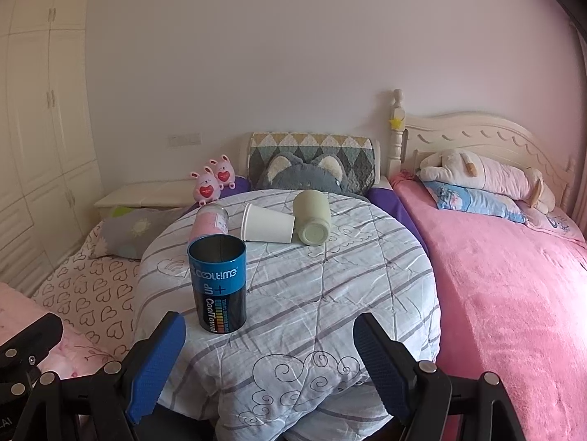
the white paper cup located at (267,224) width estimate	6 cm
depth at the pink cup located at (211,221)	43 cm
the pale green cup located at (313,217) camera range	44 cm
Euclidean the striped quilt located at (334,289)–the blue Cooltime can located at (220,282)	18 cm
